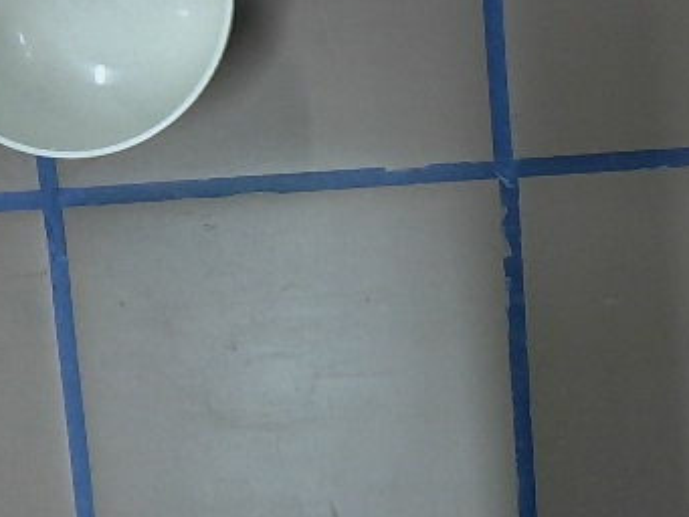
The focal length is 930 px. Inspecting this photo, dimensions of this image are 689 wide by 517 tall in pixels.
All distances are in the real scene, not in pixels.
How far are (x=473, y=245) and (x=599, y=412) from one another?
114 mm

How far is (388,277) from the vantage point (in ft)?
1.62

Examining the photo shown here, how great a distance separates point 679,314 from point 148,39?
12.31 inches

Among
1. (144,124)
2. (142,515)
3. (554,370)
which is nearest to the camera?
(144,124)

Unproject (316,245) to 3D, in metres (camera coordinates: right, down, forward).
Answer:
(-0.015, -0.007, 0.496)

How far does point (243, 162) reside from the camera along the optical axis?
0.49 m

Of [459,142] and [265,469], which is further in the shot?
[265,469]

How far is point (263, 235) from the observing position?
1.633 ft

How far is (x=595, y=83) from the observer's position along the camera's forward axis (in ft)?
1.53

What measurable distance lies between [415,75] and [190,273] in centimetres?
15.8

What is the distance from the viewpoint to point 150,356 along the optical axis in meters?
0.51

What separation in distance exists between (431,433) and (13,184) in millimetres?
257

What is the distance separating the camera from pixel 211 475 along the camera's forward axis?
52.3 cm

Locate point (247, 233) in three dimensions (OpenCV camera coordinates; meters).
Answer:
(-0.051, -0.014, 0.498)

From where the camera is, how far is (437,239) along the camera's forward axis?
489 millimetres

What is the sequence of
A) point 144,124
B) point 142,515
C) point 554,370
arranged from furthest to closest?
point 142,515 > point 554,370 > point 144,124

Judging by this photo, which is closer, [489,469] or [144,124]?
[144,124]

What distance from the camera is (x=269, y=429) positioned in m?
0.52

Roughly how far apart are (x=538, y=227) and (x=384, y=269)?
0.08 metres

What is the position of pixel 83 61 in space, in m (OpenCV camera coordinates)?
(-0.134, -0.102, 0.491)

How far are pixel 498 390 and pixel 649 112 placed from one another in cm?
16.8

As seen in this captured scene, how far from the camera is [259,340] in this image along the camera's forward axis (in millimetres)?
508

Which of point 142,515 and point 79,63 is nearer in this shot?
point 79,63
